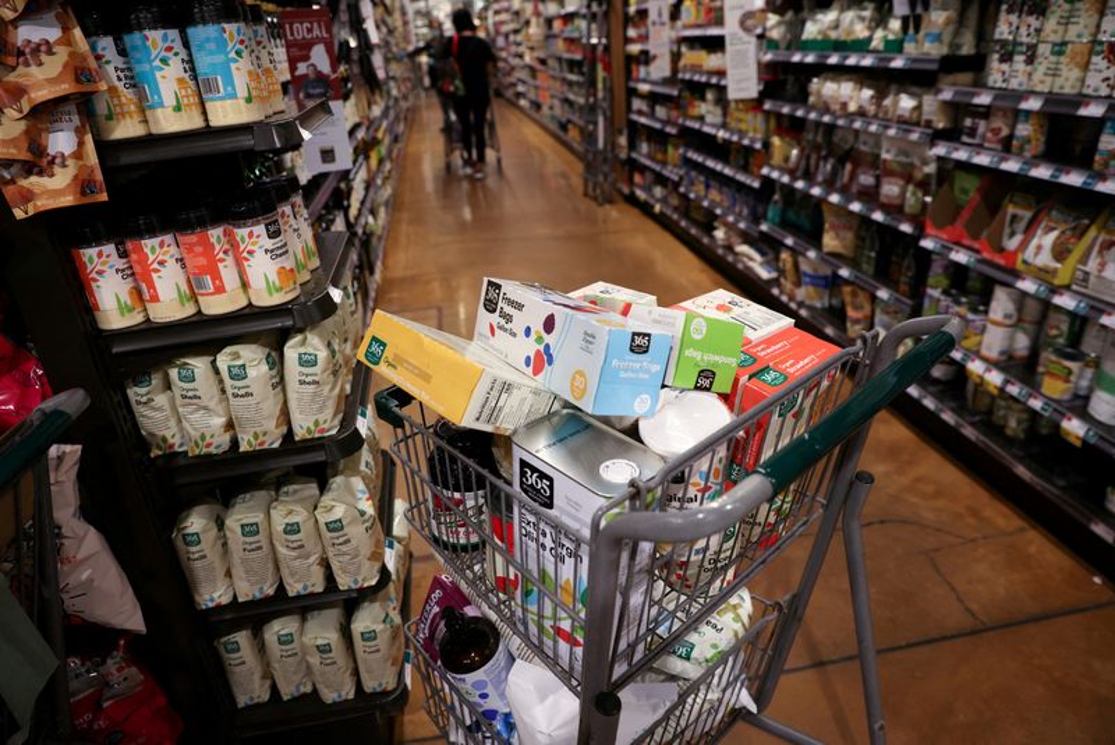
What is the Euclidean distance between the cardboard box in cart at x=573, y=348 and the organic shells pasta bag at x=314, y=382? Approximately 57.9 cm.
Tell me how far it is between the 365 brand box at x=453, y=375 and the green and white box at x=696, y=348. Estimated: 27.9 cm.
Compute the norm of the vector from the dark bottle in cart at x=459, y=484 to the grocery product packaging at x=565, y=518. They're about 23.9 cm apart.
Compute the depth of the grocery product packaging at x=565, y=518 in camera coordinates. The camera is 88.3 cm from the grocery product packaging at x=565, y=518.
What's farther from the viewpoint: the green and white box at x=696, y=348 or the organic shells pasta bag at x=314, y=382? The more distant is the organic shells pasta bag.
Work out which of the dark bottle in cart at x=459, y=484 and the 365 brand box at x=453, y=375 is closer to the camera. That would be the 365 brand box.
What's the distance to the cardboard box in cart at x=573, y=348 from the camera position? Approximately 92.2 cm.
